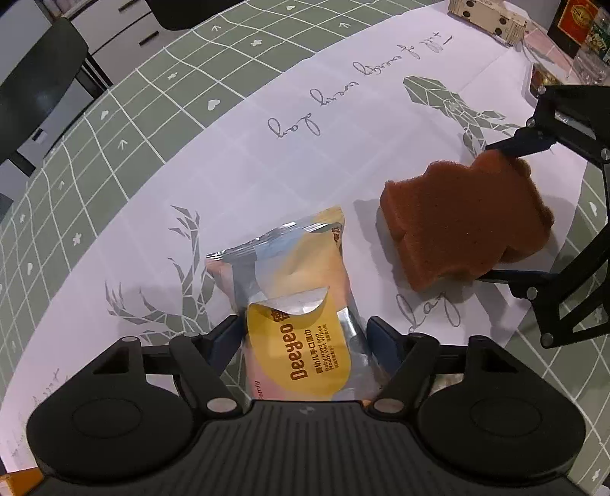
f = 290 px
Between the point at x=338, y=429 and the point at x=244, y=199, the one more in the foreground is the point at x=338, y=429.
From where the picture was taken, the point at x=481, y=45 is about two hundred thirty-seven millimetres away.
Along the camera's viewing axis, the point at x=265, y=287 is one hundred thirty-nine millimetres out.
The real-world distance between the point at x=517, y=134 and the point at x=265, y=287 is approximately one hundred eighty-seven millimetres.
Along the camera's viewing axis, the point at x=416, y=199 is one hundred fifty-three millimetres out.
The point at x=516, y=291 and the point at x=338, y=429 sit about one hundred forty-six millimetres from each other.
